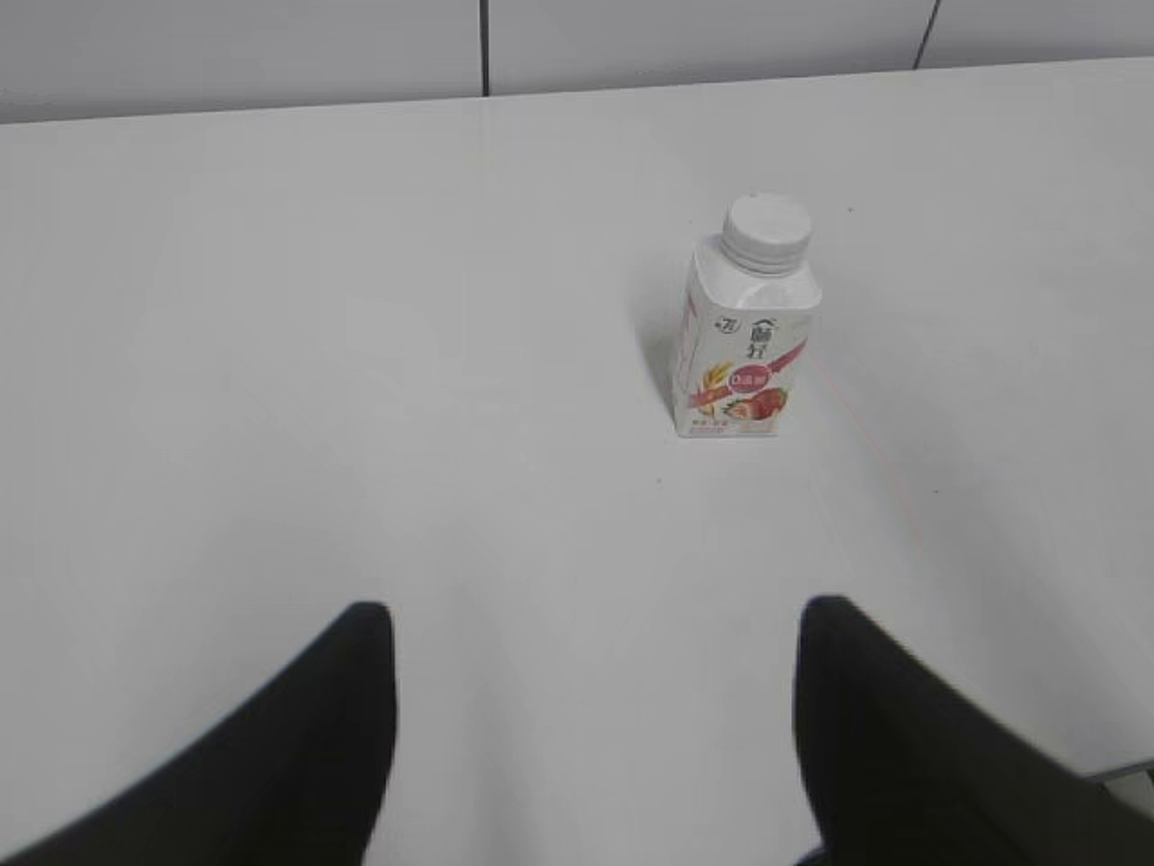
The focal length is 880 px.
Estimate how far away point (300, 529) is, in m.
0.41
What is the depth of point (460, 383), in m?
0.48
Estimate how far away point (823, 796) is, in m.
0.11
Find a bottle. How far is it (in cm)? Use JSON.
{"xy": [741, 345], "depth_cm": 39.9}
